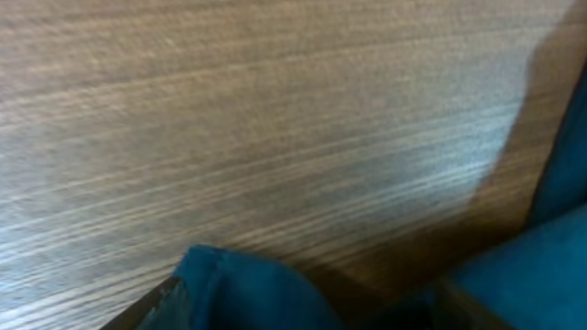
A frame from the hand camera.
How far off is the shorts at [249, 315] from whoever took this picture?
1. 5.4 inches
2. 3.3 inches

1

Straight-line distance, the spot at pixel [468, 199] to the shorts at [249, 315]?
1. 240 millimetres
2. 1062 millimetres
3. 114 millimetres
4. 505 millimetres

3

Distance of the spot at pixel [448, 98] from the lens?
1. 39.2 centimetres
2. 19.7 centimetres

2

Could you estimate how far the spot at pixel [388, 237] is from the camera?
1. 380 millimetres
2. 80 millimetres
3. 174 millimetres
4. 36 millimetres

3

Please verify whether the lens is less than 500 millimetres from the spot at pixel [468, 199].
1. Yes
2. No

1

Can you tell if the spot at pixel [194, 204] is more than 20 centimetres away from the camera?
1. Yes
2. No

2

